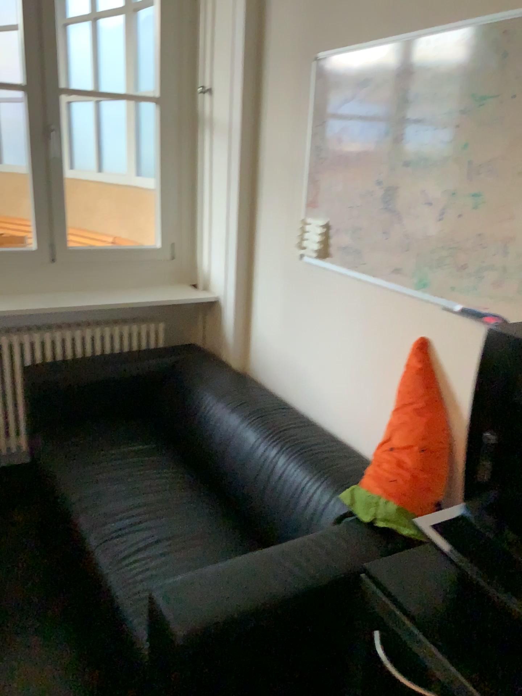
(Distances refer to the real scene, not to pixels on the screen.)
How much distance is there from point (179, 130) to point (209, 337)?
3.96 feet

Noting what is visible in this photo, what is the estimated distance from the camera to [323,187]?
2062mm

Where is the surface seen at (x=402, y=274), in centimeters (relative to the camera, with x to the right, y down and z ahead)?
(43, -20, 173)

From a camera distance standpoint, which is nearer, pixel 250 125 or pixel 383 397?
pixel 383 397

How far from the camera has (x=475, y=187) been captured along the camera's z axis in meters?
1.44

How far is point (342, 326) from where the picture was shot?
2057 mm

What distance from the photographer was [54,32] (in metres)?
2.56

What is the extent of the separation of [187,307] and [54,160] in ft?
3.13

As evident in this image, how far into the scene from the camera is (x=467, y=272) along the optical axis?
1490 millimetres

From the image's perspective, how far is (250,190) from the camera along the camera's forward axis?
2508 millimetres

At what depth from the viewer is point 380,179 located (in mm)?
1769

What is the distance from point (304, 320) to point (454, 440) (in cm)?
89

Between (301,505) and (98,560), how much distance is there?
0.64m

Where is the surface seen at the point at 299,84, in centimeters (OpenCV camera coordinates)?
(15, -96, 216)

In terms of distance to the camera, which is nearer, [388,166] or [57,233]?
[388,166]

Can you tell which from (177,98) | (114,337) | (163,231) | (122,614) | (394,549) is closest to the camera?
(394,549)

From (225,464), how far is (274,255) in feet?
2.92

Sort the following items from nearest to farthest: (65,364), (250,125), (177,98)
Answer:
(250,125), (65,364), (177,98)

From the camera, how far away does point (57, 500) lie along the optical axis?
2588 mm

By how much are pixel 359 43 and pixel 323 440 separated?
1291 millimetres

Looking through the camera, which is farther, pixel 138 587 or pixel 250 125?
pixel 250 125

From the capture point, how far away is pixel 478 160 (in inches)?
56.1

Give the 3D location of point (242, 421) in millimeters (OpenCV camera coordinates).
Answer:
(-68, 306, 2184)
